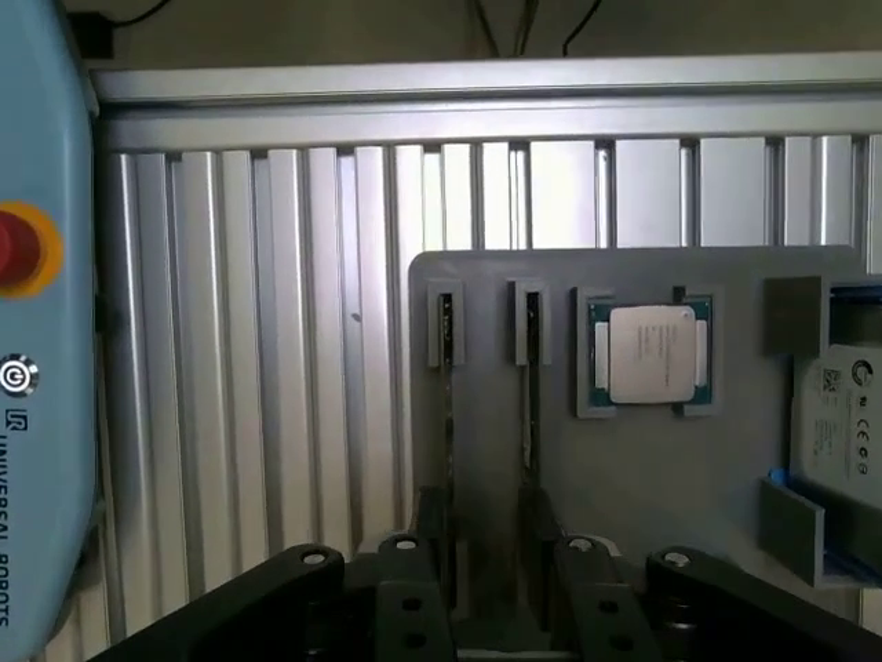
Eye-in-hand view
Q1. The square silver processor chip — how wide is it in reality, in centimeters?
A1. 3.7 centimeters

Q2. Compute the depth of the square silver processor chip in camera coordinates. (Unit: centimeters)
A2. 23.3 centimeters

